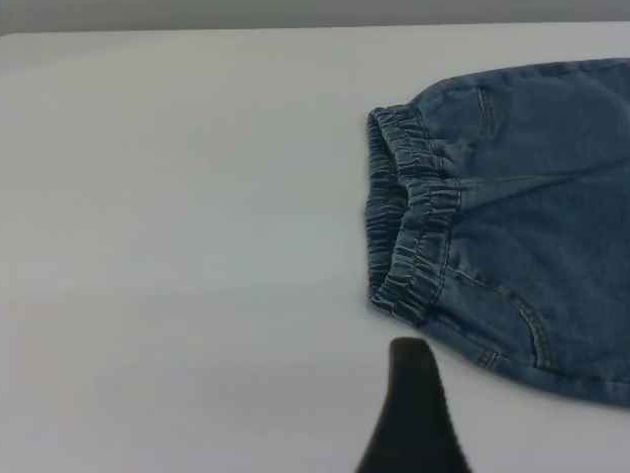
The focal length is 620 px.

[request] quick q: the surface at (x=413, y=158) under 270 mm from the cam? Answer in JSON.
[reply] {"value": false}
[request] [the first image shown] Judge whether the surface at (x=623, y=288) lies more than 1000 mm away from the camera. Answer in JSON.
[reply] {"value": false}
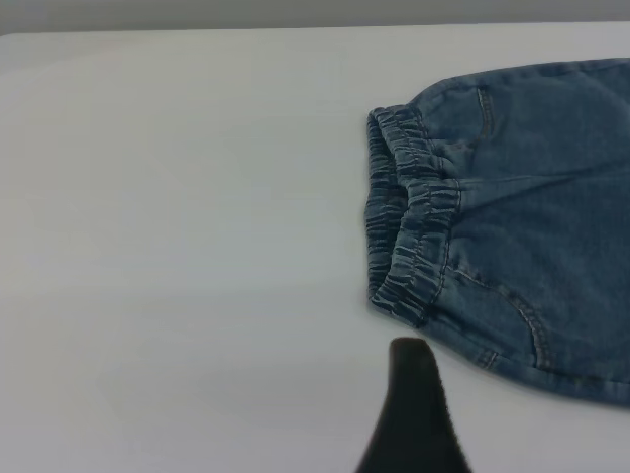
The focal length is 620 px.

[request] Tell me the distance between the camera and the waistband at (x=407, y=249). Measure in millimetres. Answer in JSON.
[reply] {"value_mm": 495}
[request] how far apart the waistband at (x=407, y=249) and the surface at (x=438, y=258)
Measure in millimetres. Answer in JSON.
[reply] {"value_mm": 26}
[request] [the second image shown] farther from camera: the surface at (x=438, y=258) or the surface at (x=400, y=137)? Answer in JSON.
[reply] {"value": "surface at (x=400, y=137)"}
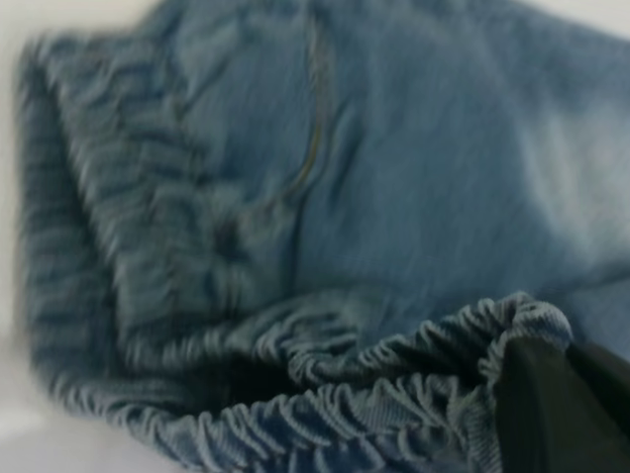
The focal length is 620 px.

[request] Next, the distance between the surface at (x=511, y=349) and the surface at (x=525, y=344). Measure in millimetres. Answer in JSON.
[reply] {"value_mm": 3}
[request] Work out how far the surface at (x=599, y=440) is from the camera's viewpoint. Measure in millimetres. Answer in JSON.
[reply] {"value_mm": 89}
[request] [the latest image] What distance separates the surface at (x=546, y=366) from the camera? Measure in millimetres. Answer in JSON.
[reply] {"value_mm": 111}
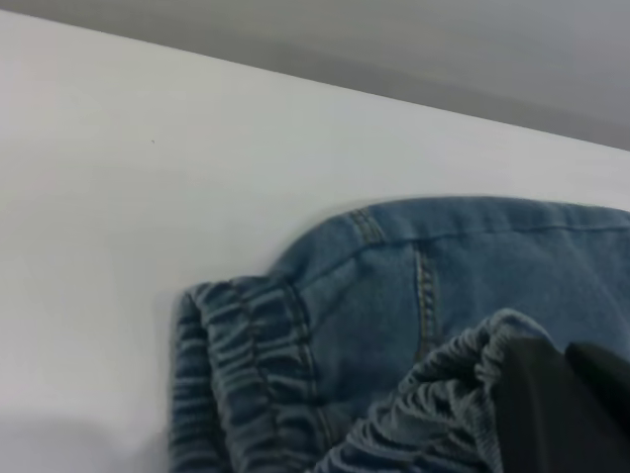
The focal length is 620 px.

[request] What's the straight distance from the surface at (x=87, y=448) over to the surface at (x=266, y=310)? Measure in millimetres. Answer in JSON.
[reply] {"value_mm": 82}
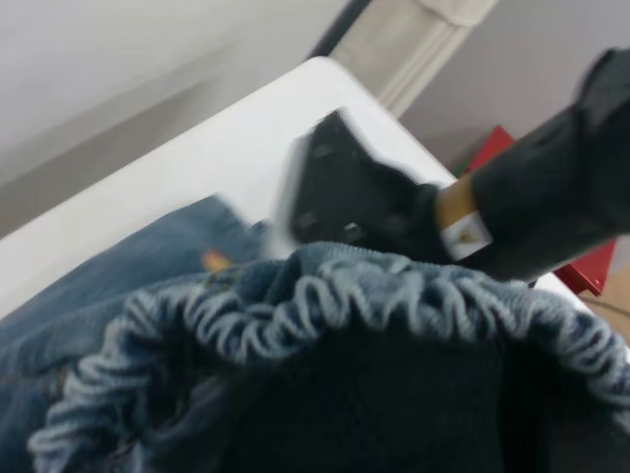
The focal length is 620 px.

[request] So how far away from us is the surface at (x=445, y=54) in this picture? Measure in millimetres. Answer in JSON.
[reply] {"value_mm": 989}
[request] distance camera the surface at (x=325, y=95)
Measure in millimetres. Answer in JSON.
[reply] {"value_mm": 619}
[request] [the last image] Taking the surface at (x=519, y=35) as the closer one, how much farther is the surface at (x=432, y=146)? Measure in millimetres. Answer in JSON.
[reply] {"value_mm": 207}
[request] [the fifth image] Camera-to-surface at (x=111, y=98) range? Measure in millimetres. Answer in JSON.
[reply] {"value_mm": 544}
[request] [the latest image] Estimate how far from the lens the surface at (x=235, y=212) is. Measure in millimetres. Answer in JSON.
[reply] {"value_mm": 426}
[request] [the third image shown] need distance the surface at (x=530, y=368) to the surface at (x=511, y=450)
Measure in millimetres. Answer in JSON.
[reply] {"value_mm": 17}
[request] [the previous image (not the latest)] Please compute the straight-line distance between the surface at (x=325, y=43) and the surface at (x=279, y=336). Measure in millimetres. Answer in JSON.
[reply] {"value_mm": 203}
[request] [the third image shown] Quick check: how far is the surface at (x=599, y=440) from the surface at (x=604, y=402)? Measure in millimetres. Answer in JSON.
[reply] {"value_mm": 13}
